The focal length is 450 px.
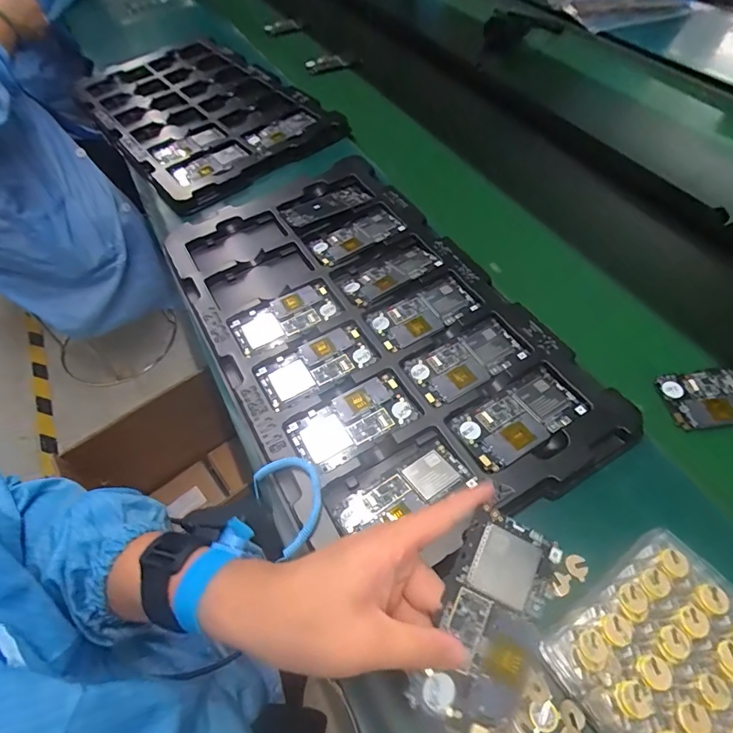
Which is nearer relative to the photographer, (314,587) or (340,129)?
(314,587)

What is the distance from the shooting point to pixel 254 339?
0.535 metres

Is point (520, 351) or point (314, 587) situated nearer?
point (314, 587)

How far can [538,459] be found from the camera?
1.374ft

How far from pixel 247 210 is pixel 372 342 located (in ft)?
0.999

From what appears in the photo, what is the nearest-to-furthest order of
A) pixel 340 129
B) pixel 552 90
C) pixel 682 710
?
pixel 682 710, pixel 340 129, pixel 552 90

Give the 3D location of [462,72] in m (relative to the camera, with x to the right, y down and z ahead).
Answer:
(0.187, -0.572, 0.885)

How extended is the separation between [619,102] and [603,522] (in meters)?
0.826

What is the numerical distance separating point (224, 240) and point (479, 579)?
555mm

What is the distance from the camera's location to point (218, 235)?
654 mm

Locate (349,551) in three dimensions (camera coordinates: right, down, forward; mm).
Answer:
(-10, 112, 275)

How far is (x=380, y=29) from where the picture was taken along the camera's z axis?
3.181 ft

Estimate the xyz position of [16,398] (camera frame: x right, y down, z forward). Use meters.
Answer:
(-1.031, 0.094, 1.337)

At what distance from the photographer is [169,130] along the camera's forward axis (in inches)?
32.43

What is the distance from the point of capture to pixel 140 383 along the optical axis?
1382 millimetres

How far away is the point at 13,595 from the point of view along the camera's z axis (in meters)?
0.262

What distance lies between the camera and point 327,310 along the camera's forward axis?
55.4cm

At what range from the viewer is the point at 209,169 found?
74.5cm

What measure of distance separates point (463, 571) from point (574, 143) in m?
0.941

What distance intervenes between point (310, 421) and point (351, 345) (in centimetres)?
10.5

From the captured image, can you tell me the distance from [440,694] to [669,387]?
1.266 ft

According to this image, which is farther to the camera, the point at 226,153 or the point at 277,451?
the point at 226,153

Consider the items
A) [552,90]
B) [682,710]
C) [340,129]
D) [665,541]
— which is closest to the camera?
[682,710]
